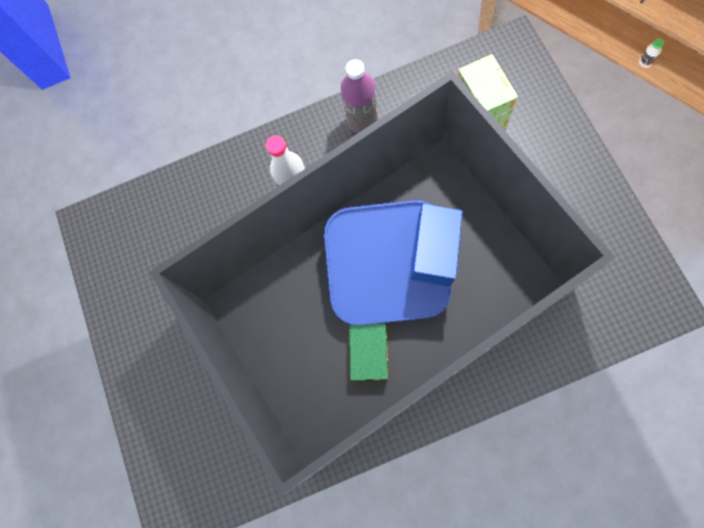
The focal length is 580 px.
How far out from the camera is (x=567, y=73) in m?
1.958

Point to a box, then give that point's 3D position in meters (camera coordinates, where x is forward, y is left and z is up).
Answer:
(436, 246), at (0.988, -0.143, 0.031)

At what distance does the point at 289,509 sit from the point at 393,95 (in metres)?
1.191

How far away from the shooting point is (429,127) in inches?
42.77

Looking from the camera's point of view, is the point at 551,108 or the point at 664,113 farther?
the point at 664,113

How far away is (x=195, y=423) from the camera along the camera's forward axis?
1079mm

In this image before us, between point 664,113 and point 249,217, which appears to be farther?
point 664,113

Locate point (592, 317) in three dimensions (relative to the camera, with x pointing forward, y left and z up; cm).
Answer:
(106.5, -43.9, -9.8)

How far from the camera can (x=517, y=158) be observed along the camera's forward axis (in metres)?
0.930

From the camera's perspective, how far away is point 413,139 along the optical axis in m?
1.085

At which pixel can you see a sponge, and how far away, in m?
(368,352), 1.046 m

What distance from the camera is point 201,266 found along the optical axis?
998 mm

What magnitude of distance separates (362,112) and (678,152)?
1.271m

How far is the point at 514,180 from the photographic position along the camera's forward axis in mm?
991

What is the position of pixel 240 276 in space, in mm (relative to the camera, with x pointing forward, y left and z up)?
(1140, 219, -25)

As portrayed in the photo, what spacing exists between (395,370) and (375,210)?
0.974 feet

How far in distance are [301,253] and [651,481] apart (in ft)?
3.990

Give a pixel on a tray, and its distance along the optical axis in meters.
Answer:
[378, 265], 1.062 meters

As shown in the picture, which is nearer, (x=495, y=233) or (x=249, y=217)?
(x=249, y=217)

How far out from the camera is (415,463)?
1688mm

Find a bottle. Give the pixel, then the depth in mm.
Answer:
[359,98], 1057 mm
